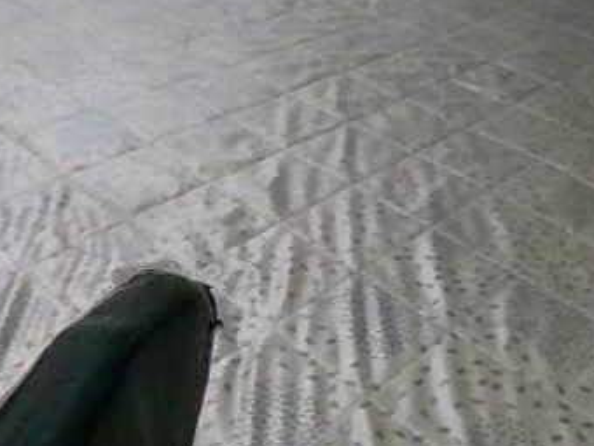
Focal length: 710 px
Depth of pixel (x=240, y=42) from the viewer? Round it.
96 centimetres.
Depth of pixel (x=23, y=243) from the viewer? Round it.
64 centimetres.
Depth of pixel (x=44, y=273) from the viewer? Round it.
60 centimetres.
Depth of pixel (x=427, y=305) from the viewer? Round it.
57 centimetres.
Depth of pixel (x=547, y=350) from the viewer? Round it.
53 centimetres.
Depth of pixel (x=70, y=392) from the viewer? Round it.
7 centimetres.
